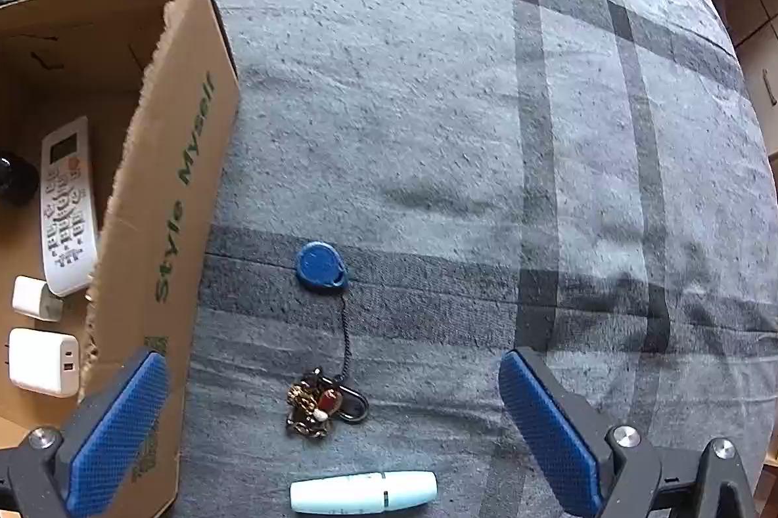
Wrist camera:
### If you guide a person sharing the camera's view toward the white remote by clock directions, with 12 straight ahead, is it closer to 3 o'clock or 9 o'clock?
9 o'clock

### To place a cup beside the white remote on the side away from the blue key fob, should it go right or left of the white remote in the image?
left

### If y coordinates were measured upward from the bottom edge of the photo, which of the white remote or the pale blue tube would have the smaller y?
the pale blue tube

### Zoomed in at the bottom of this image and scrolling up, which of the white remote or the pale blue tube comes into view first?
the pale blue tube

